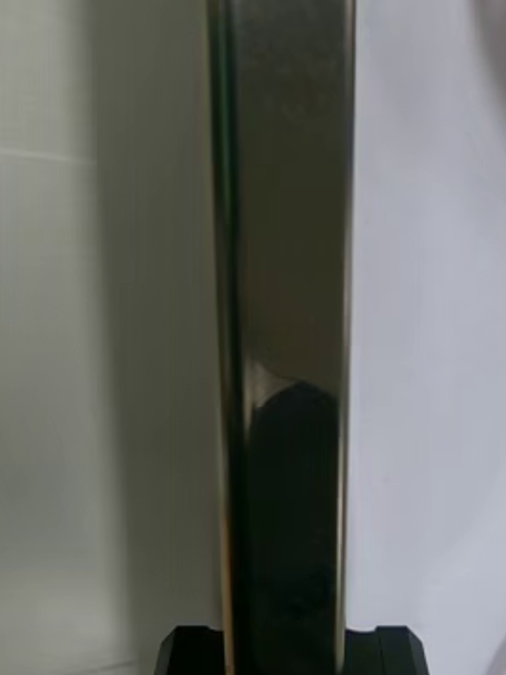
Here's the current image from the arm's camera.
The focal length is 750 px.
the table near 25,153 ↔ point 132,221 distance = 1.5cm.
the table near 25,153 distance from lens = 9.0cm.
point 48,92 depth value = 8.8cm.
estimated depth of point 4,71 = 8.6cm.
point 174,90 to point 156,284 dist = 2.5cm.
distance camera to point 194,173 = 9.6cm.
